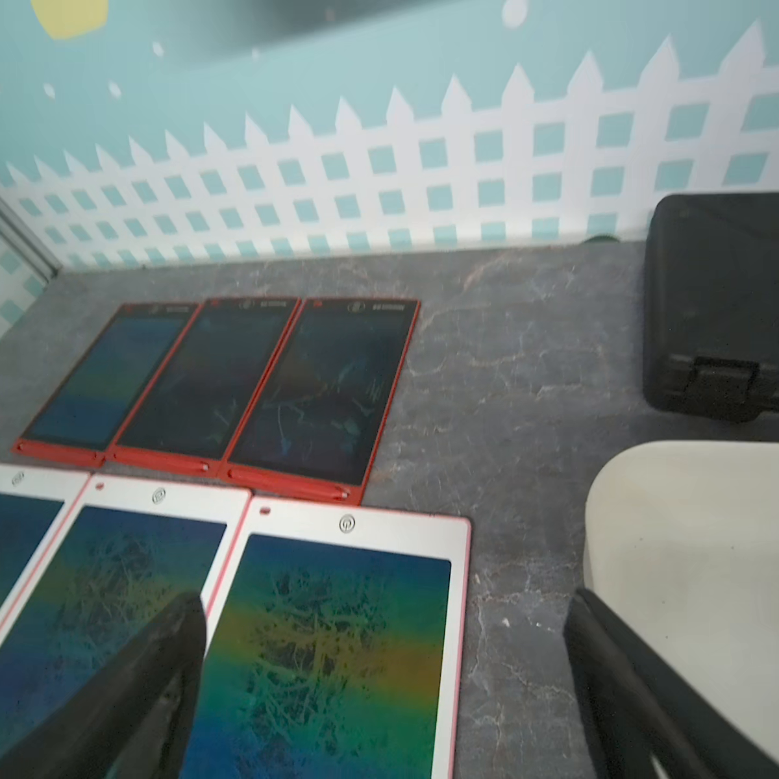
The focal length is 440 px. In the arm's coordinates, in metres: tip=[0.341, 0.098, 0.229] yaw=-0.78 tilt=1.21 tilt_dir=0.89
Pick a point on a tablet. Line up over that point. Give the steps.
Tablet: pixel (178, 433)
Spot straight below the gripper: (478, 733)
Offset right in the picture ≈ -0.275 m
Offset up in the picture ≈ 0.232 m
Picture right, in the arm's axes = (cos(yaw), sin(yaw)) = (cos(-0.78), sin(-0.78)) = (0.711, -0.703)
Picture up, in the arm's axes = (-sin(yaw), cos(yaw)) = (0.703, 0.711)
Move = offset right * picture right + offset up * picture up = -0.275 * (0.711, -0.703) + 0.232 * (0.703, 0.711) = (-0.032, 0.358) m
New position = tip + move = (0.341, 0.098) + (-0.032, 0.358) = (0.309, 0.456) m
Length of the move = sqrt((-0.032)^2 + 0.358^2) = 0.359 m
Already lined up (within 0.02 m)? 0.359 >= 0.02, so no
